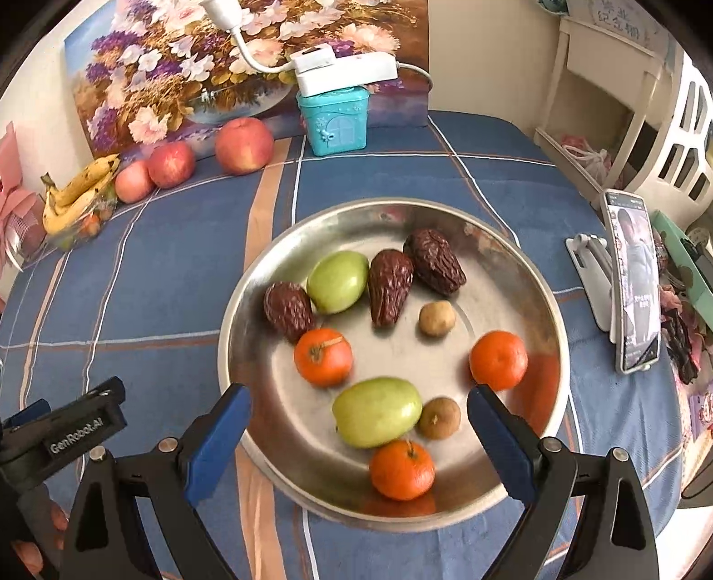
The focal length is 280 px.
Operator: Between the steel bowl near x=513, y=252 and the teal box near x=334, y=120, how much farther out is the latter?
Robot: 3.7 inches
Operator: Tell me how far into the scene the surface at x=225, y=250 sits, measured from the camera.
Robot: 9.3 inches
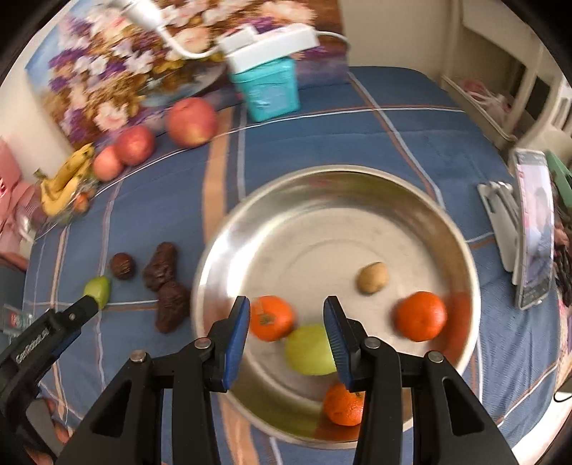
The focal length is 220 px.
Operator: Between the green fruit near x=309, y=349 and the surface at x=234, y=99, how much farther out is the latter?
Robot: 6.6 inches
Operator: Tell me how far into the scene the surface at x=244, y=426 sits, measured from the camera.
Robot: 5.6 inches
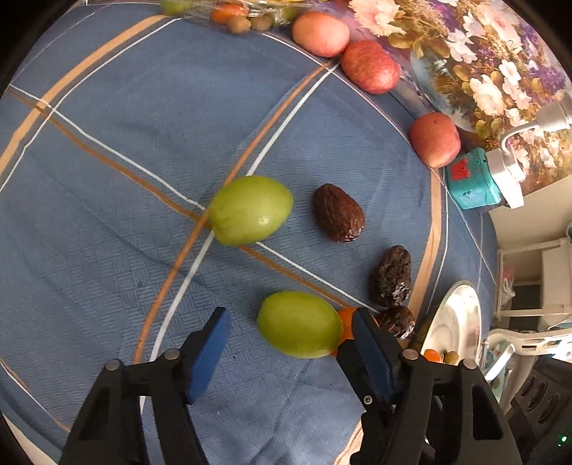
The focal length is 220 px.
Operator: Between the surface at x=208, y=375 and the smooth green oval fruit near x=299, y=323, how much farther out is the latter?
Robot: 1.4 inches
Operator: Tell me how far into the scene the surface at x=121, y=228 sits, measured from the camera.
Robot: 4.0 inches
